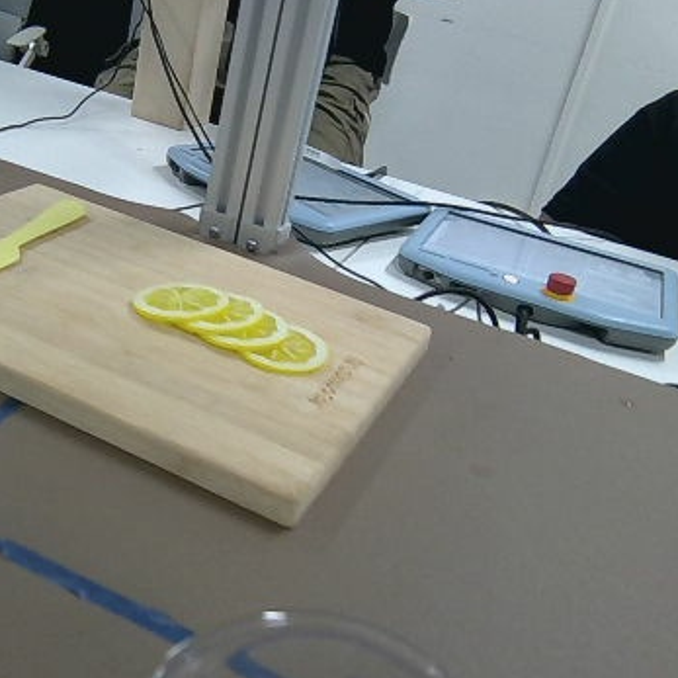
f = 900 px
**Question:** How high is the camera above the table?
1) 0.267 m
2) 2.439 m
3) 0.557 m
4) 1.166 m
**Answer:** 1

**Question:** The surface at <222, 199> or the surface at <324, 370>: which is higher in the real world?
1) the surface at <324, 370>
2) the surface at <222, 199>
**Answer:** 2

